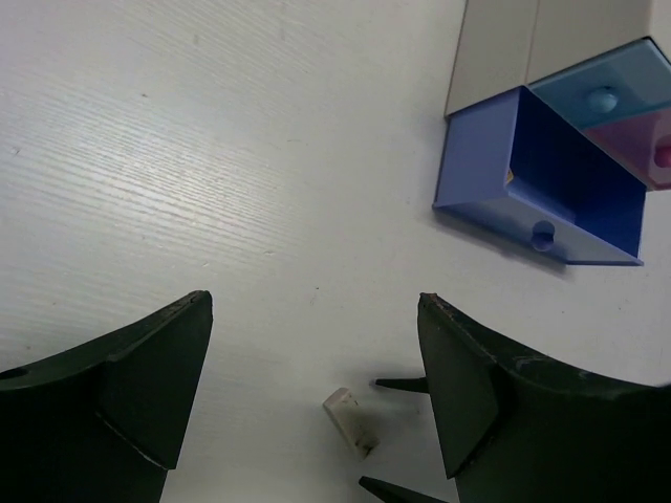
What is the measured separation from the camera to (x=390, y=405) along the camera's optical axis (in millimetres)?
335

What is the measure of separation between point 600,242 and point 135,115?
390mm

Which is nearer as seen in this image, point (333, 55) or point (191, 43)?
point (191, 43)

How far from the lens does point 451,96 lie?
1.220ft

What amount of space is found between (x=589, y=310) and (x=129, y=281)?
1.667ft

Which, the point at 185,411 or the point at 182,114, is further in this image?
the point at 182,114

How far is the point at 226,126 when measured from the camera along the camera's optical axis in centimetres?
27.1

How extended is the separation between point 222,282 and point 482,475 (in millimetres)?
210

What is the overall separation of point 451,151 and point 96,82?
0.898 feet

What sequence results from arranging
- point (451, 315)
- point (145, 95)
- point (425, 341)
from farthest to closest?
point (145, 95) → point (425, 341) → point (451, 315)

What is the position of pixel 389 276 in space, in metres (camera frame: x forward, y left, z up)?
(0.338, -0.051, -0.017)

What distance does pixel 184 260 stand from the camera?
25.5cm

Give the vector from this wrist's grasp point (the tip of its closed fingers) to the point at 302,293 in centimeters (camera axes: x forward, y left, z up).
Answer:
(14.7, 1.3, -1.1)

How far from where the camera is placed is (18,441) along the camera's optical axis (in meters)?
0.06

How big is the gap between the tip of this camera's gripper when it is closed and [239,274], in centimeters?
13.5

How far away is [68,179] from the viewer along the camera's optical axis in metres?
0.22

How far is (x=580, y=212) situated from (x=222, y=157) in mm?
416

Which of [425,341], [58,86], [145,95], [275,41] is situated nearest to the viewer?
[425,341]

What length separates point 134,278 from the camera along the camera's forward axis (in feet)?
0.79

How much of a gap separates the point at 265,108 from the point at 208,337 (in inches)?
7.52

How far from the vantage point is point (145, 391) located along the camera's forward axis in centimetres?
9.7

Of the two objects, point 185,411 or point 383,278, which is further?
point 383,278

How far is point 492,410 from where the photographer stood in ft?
0.26

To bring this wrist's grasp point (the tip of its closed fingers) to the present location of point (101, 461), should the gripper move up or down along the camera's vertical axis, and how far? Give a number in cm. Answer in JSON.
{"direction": "down", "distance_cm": 2.3}

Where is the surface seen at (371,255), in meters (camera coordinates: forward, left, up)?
(0.330, -0.035, 0.000)

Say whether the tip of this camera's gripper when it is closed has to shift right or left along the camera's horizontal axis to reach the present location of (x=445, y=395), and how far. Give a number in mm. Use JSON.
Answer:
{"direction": "right", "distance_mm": 38}

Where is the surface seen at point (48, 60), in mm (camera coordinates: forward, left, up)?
(221, 151, 106)
